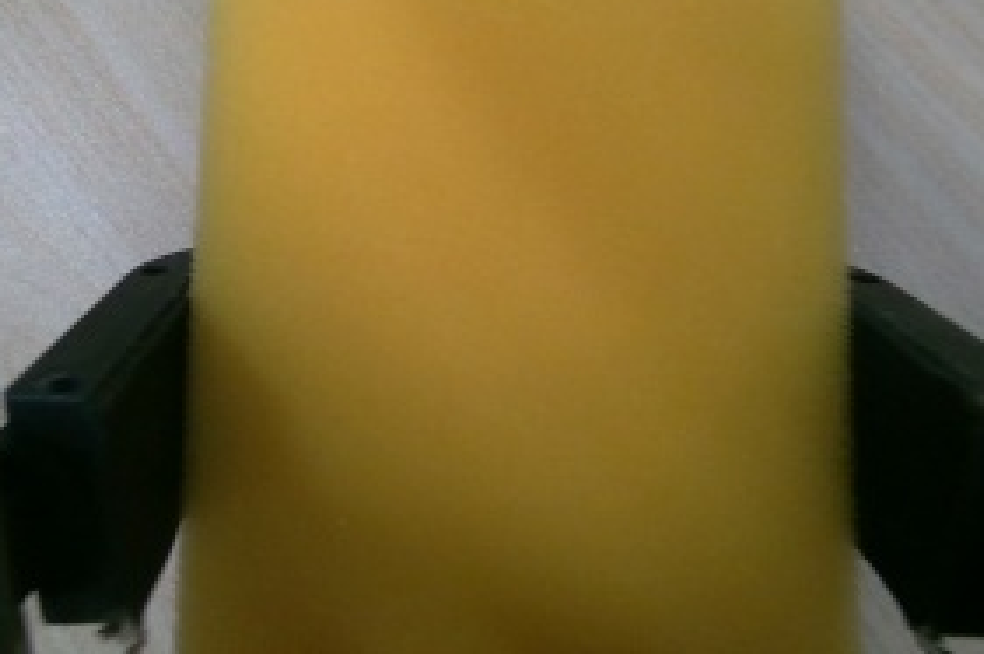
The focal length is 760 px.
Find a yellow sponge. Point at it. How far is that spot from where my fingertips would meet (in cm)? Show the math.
Where the fingertips would meet: pixel (479, 278), depth ≈ 11.2 cm
Yellow sponge: pixel (520, 466), depth ≈ 7.7 cm
Forward = object depth - fingertip depth = 7.7 - 11.2 = -3.5 cm
Right of the fingertips ≈ 0.1 cm
Down from the fingertips ≈ 1.7 cm
Total distance = sqrt(forward^2 + right^2 + down^2) = sqrt((-3.5)^2 + 0.1^2 + 1.7^2) = 3.9 cm
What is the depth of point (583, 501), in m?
0.076
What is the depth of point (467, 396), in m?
0.077
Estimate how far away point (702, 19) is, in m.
0.079
